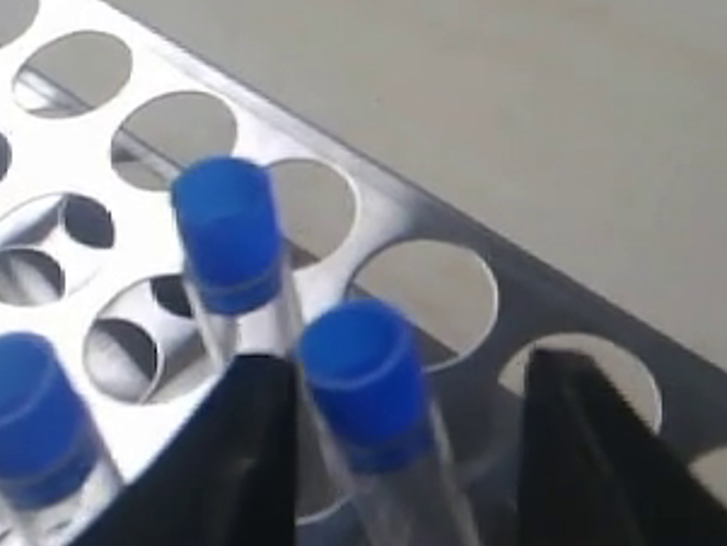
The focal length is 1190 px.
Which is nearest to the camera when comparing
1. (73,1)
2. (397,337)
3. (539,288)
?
(397,337)

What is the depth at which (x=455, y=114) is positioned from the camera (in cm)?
31.6

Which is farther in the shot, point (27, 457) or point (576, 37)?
point (576, 37)

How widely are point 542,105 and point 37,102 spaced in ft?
0.469

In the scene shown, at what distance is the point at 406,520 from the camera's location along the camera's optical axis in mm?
134

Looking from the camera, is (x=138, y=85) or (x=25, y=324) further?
(x=138, y=85)

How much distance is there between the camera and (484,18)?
34.0cm

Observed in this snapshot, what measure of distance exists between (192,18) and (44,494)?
24.2 centimetres

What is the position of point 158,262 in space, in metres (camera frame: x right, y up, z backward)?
(-0.030, 0.002, -0.180)

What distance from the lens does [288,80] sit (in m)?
0.329

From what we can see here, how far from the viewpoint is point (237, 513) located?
0.292 feet

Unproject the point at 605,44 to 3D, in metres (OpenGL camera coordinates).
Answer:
(0.068, 0.064, -0.328)

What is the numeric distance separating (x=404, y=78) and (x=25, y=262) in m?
0.159

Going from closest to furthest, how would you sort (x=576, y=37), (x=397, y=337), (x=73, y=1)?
(x=397, y=337) → (x=73, y=1) → (x=576, y=37)

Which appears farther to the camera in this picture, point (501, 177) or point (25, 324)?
point (501, 177)

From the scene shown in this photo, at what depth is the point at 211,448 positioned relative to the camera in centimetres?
9.7

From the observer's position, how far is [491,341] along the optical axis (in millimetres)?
163

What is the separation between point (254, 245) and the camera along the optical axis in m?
0.136

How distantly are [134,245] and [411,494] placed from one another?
70 millimetres

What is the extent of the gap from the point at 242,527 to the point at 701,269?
0.208 meters

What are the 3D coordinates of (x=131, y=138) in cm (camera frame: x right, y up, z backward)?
(-3.9, 2.3, -20.2)

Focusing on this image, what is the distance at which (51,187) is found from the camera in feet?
0.624
